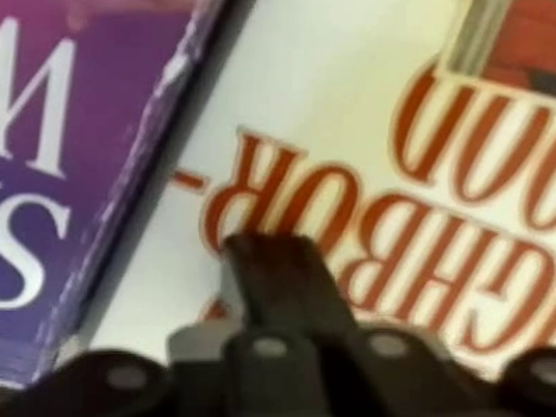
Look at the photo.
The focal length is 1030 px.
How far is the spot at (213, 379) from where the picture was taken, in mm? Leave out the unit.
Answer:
131
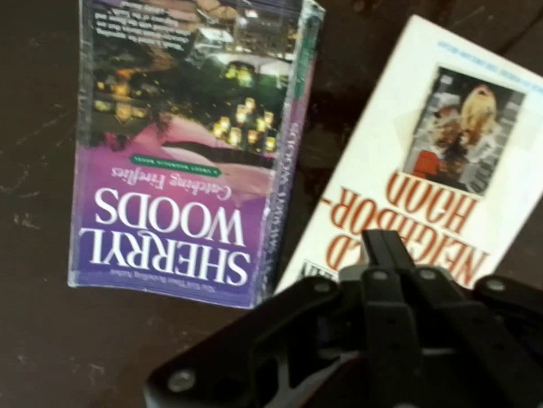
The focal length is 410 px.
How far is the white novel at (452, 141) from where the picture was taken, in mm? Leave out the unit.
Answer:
214
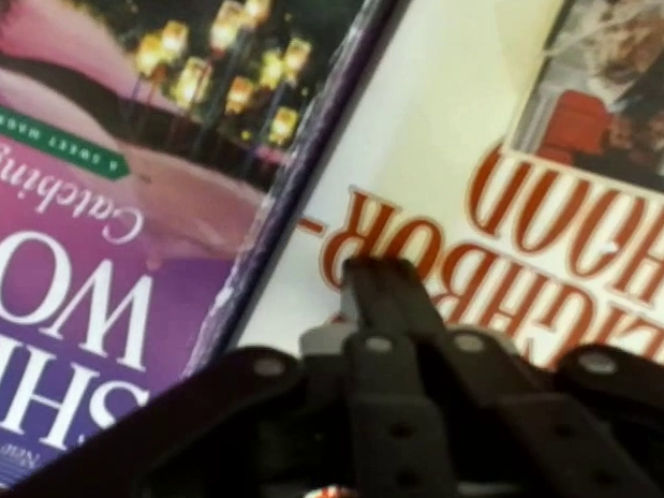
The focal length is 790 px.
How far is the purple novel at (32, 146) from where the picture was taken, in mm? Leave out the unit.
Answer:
172
